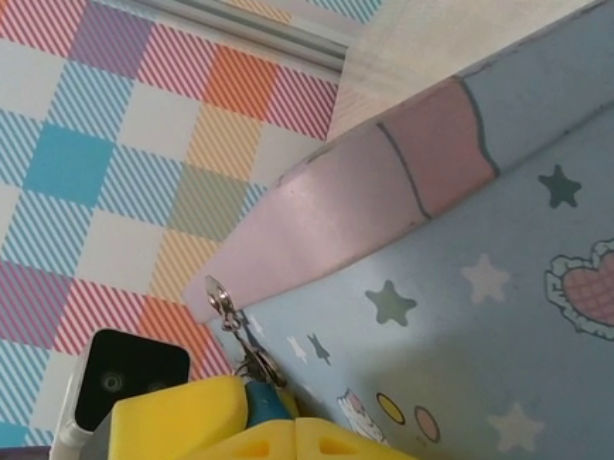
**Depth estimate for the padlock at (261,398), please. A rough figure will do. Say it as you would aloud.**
One hundred twenty-eight millimetres.

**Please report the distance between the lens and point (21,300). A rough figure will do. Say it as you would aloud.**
Six hundred twenty-six millimetres.

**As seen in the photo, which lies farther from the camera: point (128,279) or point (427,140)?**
Point (128,279).

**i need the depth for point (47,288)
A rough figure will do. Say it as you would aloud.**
Six hundred thirty-six millimetres.

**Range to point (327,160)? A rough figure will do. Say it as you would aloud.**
Seventy-nine millimetres.

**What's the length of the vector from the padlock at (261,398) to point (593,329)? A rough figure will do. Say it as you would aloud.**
Seventy-three millimetres.

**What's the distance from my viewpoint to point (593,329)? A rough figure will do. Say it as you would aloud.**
Eighty-six millimetres.

